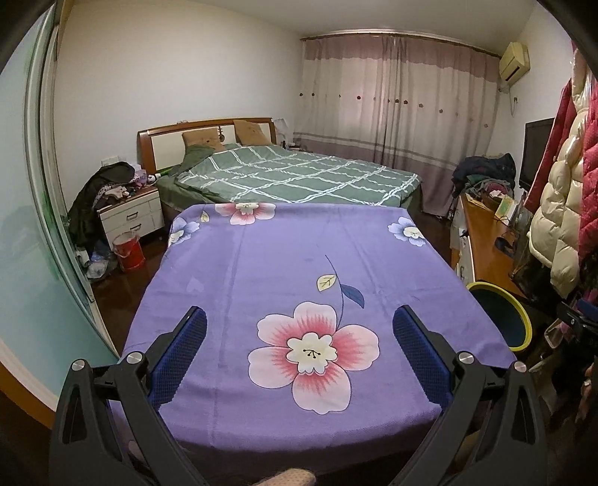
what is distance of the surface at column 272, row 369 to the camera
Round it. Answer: Approximately 25 cm
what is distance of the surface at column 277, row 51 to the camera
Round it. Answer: Approximately 250 cm
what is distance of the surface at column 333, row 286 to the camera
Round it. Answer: Approximately 39 cm
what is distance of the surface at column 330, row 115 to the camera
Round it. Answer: Approximately 308 cm
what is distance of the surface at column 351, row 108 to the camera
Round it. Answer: Approximately 287 cm
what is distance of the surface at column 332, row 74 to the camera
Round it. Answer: Approximately 276 cm
